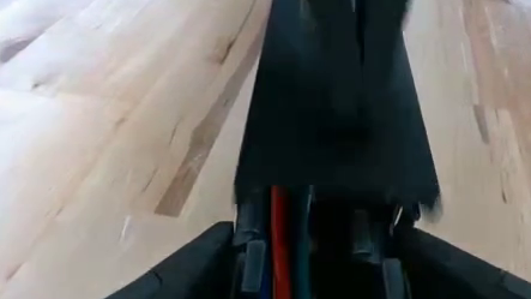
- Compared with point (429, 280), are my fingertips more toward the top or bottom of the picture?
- Top
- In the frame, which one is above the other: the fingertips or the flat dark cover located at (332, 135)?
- The flat dark cover located at (332, 135)
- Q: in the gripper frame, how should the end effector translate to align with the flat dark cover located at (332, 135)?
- Right: 0.004 m and up: 0.029 m
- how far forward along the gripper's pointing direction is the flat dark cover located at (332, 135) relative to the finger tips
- Roughly 0.007 m
